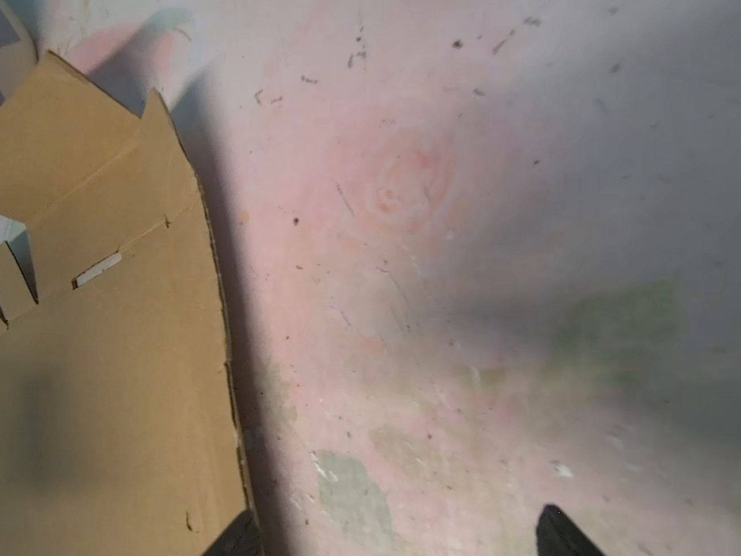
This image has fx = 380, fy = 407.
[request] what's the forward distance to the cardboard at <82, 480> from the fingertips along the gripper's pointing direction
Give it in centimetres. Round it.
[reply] 12
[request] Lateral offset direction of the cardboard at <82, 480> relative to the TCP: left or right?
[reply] left
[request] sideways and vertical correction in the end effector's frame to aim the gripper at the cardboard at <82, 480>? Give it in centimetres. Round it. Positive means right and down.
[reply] [-21, 13]
